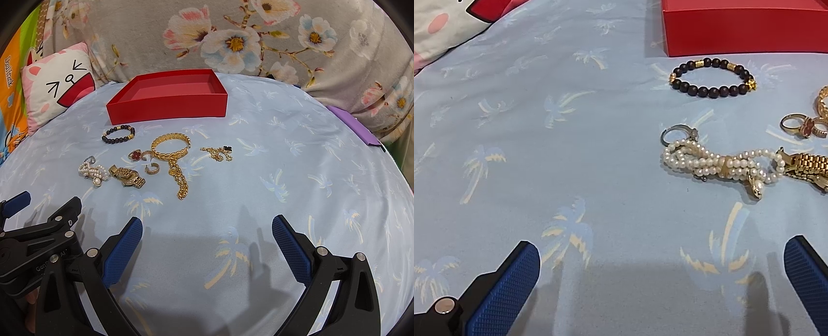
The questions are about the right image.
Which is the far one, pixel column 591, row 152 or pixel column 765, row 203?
Pixel column 591, row 152 is the more distant one.
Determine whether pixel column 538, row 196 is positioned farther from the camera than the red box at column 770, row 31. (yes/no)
no
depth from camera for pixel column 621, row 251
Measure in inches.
Maybe 5.8 inches.
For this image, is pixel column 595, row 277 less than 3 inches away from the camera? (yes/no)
no
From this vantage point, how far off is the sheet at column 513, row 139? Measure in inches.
8.9 inches.
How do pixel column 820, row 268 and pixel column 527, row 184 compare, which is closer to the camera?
Pixel column 820, row 268.
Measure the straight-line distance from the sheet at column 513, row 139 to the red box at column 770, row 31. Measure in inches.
The distance is about 9.6 inches.
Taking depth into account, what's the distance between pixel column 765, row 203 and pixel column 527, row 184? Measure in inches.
roughly 5.7 inches
